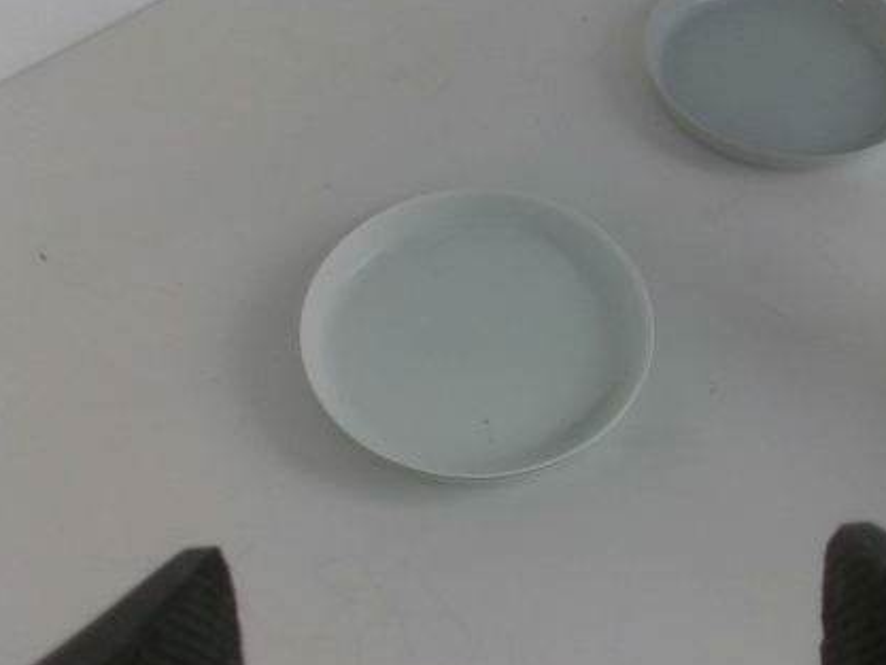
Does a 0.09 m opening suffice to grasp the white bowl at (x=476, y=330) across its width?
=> No.
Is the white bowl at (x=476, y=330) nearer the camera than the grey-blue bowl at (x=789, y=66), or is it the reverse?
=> The white bowl.
